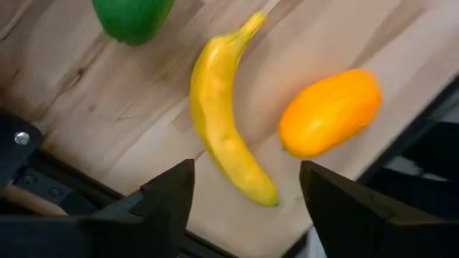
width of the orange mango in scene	2.4 inches
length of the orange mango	3.9 inches
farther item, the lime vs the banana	the banana
